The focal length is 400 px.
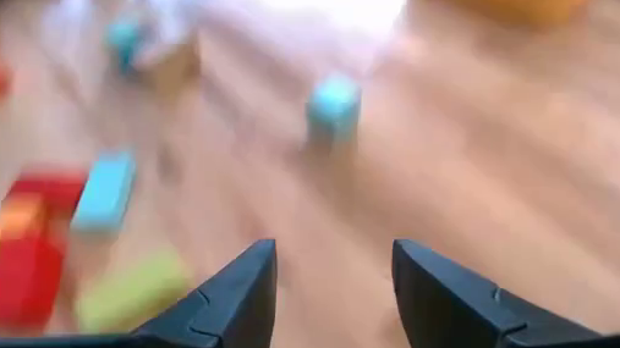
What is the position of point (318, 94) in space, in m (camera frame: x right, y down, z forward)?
(0.006, -0.061, 0.312)

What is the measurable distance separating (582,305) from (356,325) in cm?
13.1

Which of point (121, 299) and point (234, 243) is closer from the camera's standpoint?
point (121, 299)

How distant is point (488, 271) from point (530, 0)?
0.27 metres

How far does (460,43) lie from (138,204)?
31.9 cm

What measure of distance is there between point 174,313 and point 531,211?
0.27 m

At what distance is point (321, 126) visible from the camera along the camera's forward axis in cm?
32.1

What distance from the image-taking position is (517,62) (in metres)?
0.36

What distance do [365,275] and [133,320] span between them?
146 mm

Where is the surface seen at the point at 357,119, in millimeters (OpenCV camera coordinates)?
(39, -45, 333)

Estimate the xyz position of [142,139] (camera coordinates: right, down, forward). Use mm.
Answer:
(-143, -29, 339)

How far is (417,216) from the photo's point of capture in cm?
27.4

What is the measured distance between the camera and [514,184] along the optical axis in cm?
28.2

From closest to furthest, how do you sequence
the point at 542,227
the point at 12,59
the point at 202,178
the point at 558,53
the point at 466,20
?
1. the point at 542,227
2. the point at 202,178
3. the point at 558,53
4. the point at 466,20
5. the point at 12,59

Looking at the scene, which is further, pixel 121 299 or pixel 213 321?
pixel 121 299

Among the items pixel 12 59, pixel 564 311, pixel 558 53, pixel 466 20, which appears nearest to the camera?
pixel 564 311

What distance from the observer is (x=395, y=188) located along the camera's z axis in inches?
11.38

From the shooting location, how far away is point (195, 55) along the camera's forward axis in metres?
0.40

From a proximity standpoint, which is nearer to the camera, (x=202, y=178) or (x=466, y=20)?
(x=202, y=178)

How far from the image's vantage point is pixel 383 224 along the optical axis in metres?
0.27

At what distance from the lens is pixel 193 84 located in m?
0.38

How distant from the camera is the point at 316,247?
0.27m

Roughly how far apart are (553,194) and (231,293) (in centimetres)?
27.3
